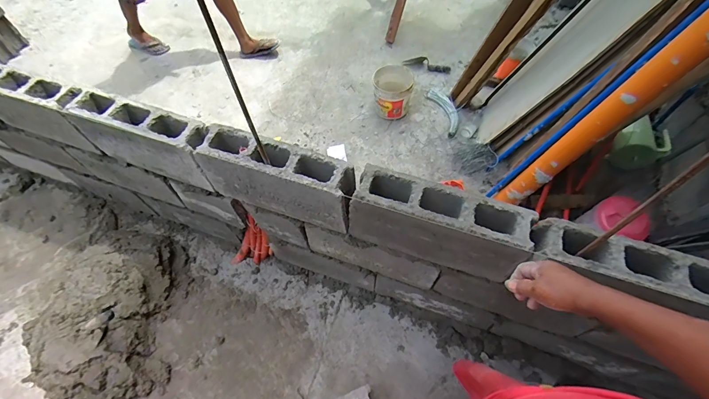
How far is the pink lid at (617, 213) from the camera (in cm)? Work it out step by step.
Edge pixels: (596, 208), (650, 223)
Physical size ~ 18.9 cm
Size in pixels = sqrt((650 - 596)**2 + (223 - 208)**2) = 56 px
Focal length ~ 350 px
Depth = focal length * physical size / size in pixels = 350 * 18.9 / 56 = 118.1 cm
